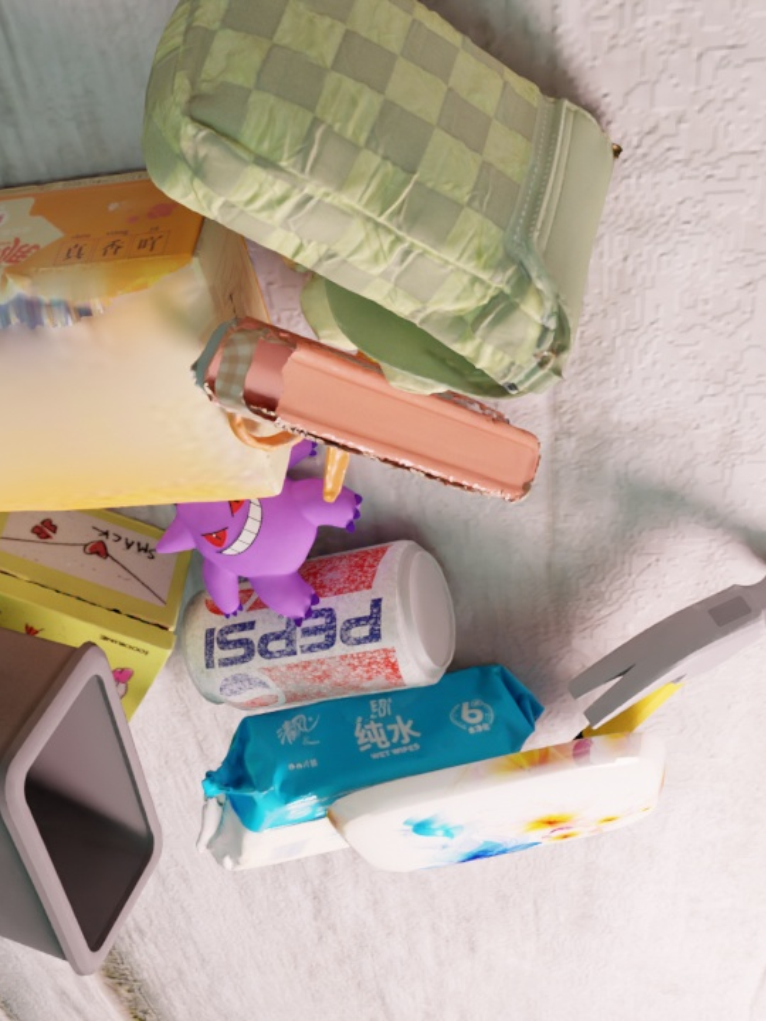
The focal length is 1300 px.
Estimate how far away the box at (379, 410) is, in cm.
55.3
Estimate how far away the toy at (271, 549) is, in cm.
66.7
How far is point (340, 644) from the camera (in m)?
0.675
